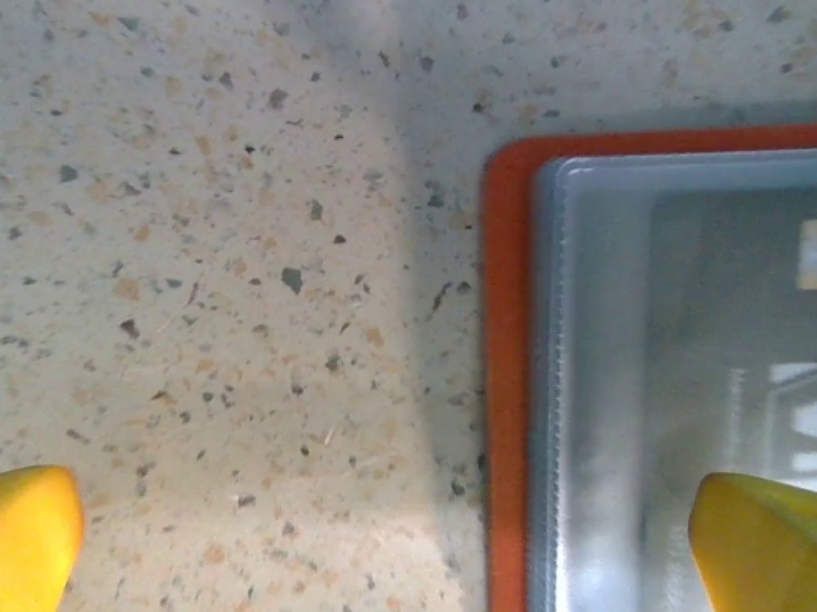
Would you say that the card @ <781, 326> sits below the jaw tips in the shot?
no
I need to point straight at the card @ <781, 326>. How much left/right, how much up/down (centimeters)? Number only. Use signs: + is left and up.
(-6.4, +2.1)
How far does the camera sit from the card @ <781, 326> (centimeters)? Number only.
9.8
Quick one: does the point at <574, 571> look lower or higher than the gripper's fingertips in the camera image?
lower
